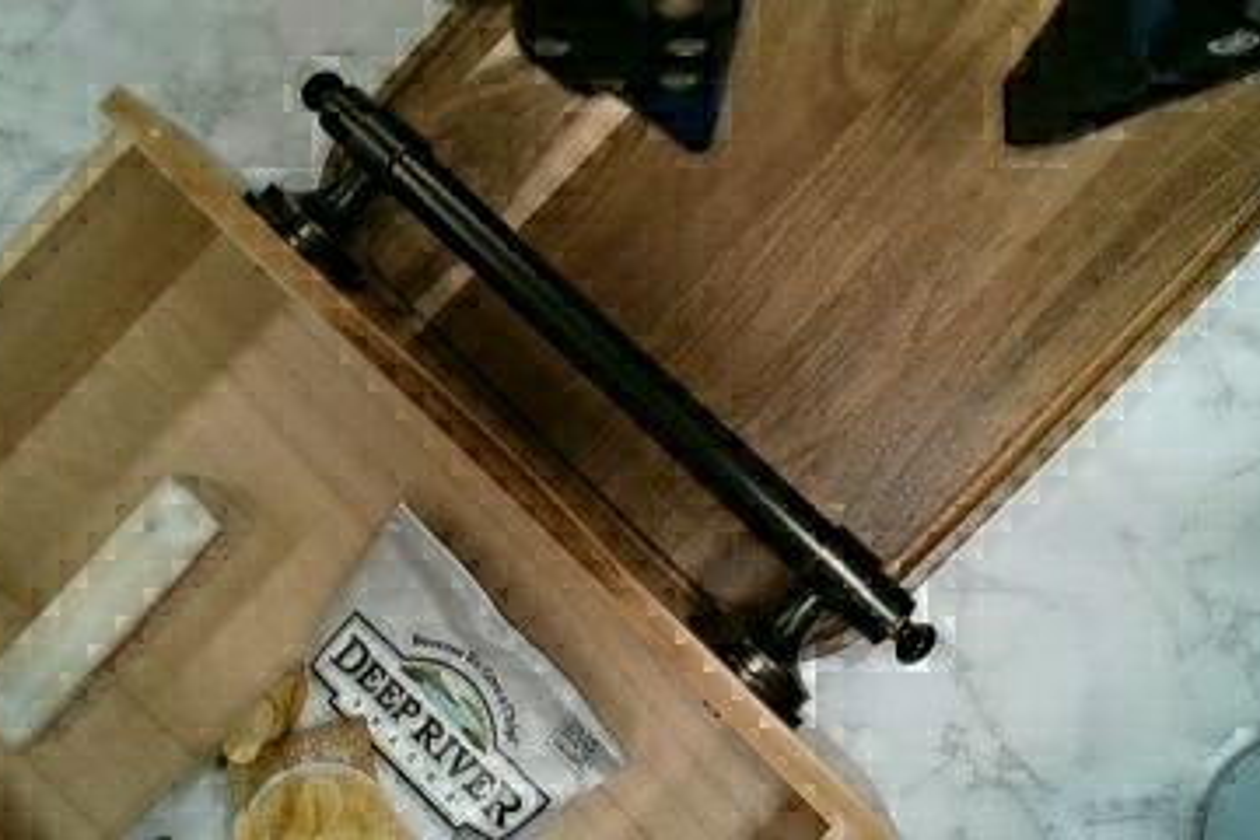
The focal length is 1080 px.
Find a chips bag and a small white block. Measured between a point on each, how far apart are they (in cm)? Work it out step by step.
Chips bag: pixel (432, 719), depth ≈ 39.6 cm
Small white block: pixel (92, 614), depth ≈ 40.4 cm
Gap across the image ≈ 13.3 cm
Depth gap = 40.4 - 39.6 = 0.8 cm
Straight-line distance = sqrt(gap across the image^2 + depth gap^2) = sqrt(13.3^2 + 0.8^2) = 13.3 cm
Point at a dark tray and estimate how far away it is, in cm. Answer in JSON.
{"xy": [943, 299], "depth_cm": 44.0}
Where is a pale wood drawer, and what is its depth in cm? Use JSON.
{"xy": [103, 404], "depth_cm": 45.2}
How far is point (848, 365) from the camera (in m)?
0.441
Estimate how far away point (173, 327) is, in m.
0.453
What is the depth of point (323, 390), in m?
0.446
